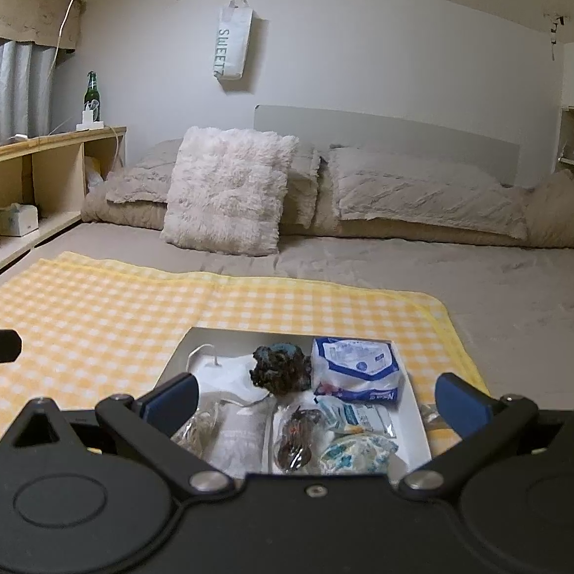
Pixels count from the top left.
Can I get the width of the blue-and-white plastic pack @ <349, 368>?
About 12.1 cm
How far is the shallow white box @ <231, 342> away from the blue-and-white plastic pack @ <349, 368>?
About 18.8 cm
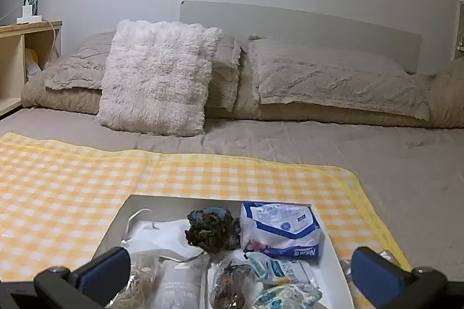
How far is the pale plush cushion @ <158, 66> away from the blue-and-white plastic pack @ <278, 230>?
About 68.7 cm
